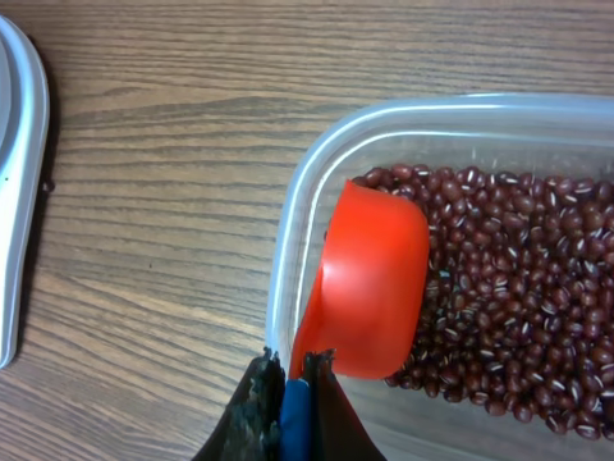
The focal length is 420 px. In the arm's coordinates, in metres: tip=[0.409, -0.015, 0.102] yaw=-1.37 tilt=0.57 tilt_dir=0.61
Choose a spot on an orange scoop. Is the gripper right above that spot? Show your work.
Orange scoop: at (361, 315)
Where the gripper would land: (358, 321)
Offset right in the image ≈ 0.012 m
Offset up in the image ≈ 0.013 m
Image right, in the arm's axes = (cos(yaw), sin(yaw)) = (cos(-1.37), sin(-1.37)) = (0.199, -0.980)
Image up, in the arm's axes = (-sin(yaw), cos(yaw)) = (0.980, 0.199)
Move = offset right × image right + offset up × image up = 0.012 × (0.199, -0.980) + 0.013 × (0.980, 0.199) = (0.015, -0.009) m
New position = tip + move = (0.409, -0.015) + (0.015, -0.009) = (0.424, -0.024) m
Distance to move = √(0.015² + (-0.009)²) = 0.017 m
Lined up (within 0.02 m)? 0.017 < 0.02, so yes
